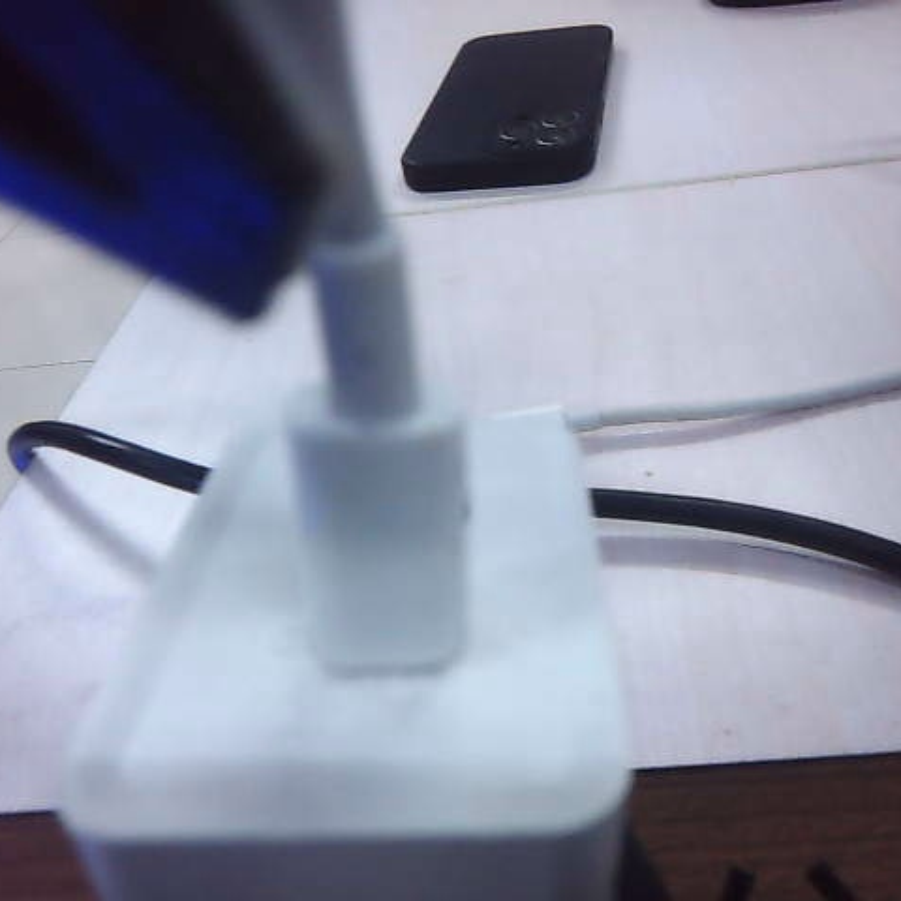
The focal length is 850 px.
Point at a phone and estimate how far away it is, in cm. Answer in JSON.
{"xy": [511, 117], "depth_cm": 39.0}
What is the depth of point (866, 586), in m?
0.193
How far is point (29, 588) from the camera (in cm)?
22.7
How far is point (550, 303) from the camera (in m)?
0.294
